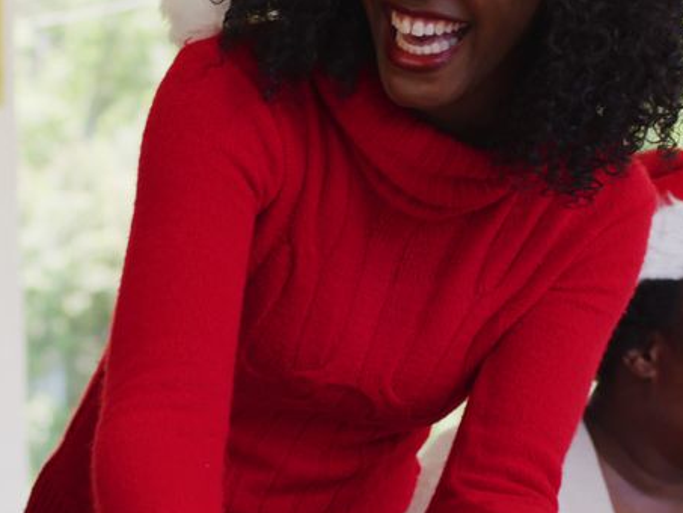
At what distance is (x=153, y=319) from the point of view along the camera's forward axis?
4.68 ft

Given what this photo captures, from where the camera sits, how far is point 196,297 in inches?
56.6

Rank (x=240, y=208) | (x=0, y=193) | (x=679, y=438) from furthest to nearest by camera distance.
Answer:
1. (x=0, y=193)
2. (x=679, y=438)
3. (x=240, y=208)

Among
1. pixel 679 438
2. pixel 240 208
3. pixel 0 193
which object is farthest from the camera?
pixel 0 193

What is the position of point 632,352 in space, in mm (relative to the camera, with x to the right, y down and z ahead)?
(419, 138, 2719)

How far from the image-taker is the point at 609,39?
161 centimetres

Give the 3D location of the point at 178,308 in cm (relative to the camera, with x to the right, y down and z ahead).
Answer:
(-12, 4, 143)

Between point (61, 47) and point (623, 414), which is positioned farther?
point (61, 47)

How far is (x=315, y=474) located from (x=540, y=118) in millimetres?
409

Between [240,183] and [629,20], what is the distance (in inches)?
14.8

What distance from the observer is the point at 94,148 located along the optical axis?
14.4ft

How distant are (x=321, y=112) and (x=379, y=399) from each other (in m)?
0.26

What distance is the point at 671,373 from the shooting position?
2688 millimetres

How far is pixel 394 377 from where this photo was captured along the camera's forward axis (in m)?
1.69

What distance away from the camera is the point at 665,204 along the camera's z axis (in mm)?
2712

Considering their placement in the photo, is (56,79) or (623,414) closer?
(623,414)

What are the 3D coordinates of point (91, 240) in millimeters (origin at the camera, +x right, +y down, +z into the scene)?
(-591, -37, 4391)

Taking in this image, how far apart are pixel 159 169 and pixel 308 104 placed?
7.8 inches

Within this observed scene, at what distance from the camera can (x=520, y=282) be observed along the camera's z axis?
1726 mm

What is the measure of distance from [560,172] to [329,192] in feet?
0.67

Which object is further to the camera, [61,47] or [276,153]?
[61,47]

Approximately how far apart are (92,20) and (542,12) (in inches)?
114

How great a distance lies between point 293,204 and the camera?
164 centimetres
